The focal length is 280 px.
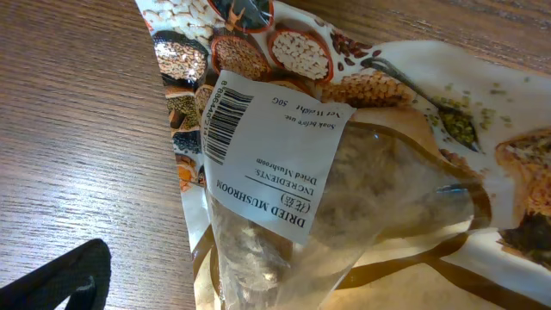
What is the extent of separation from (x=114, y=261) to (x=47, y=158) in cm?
6.1

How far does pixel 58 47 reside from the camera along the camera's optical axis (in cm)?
10.8

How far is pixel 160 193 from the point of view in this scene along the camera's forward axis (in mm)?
131

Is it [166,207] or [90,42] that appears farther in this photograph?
[166,207]

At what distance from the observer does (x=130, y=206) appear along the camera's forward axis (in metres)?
0.13

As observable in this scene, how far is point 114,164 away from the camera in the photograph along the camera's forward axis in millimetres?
125

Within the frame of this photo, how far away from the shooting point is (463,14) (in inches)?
4.08

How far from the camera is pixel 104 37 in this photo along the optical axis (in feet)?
0.35

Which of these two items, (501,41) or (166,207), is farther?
(166,207)

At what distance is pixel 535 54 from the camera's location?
0.11 meters

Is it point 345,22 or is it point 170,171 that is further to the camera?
point 170,171

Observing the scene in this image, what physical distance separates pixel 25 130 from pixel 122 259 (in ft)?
0.25

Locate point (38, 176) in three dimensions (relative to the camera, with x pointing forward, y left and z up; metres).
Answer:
(0.128, 0.110, -0.010)

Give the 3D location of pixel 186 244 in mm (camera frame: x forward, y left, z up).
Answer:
(141, 45, -45)

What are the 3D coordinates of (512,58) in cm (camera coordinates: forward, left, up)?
(10.9, -9.4, 3.8)

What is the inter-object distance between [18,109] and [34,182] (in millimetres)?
34

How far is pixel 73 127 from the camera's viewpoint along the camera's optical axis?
119 mm

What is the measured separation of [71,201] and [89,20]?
8.3 centimetres

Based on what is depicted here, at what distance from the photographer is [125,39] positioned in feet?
0.35

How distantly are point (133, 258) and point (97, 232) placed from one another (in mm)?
22

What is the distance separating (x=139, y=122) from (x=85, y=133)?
0.03m
